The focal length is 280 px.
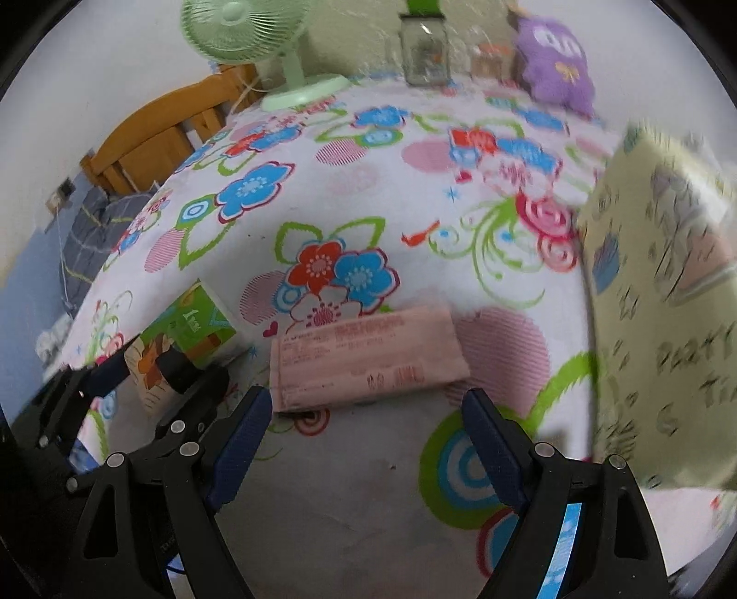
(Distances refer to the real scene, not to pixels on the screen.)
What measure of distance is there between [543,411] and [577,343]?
0.04 m

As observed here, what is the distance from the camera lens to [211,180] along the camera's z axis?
27.2 centimetres

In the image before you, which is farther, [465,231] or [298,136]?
[298,136]

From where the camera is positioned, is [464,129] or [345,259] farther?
[464,129]

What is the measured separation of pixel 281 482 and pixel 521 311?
149 mm

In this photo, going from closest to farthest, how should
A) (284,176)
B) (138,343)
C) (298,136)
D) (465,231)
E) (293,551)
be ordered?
(293,551)
(138,343)
(465,231)
(284,176)
(298,136)

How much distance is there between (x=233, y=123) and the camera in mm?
394

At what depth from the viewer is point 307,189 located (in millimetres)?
218

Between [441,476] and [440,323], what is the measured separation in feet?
0.23

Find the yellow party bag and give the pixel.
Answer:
(659,295)

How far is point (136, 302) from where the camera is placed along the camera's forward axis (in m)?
0.19

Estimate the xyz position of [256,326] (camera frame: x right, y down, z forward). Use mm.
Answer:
(-64, 6, 157)

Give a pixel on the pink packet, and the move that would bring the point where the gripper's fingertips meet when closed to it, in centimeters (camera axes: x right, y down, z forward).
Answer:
(369, 360), offset (0.0, -1.7, -0.1)

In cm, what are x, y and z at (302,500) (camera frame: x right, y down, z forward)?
(-2.9, 8.4, 10.7)

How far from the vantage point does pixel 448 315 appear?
0.14 m

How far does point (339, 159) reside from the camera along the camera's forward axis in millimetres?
237

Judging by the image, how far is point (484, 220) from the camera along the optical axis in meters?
0.17

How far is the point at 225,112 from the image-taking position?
20.85 inches

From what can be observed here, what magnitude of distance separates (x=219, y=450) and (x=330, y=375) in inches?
2.59
